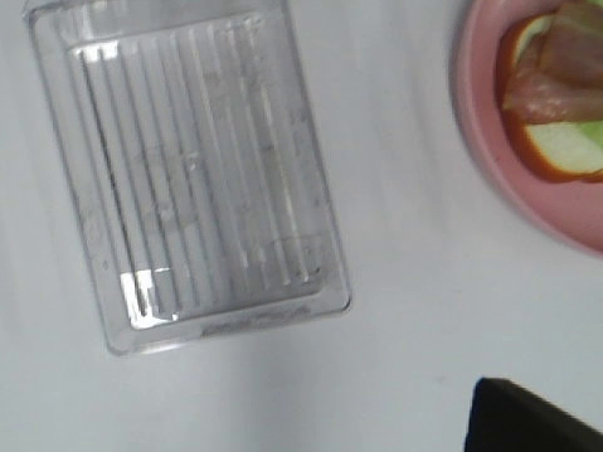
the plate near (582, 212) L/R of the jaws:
right
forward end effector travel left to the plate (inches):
9.5
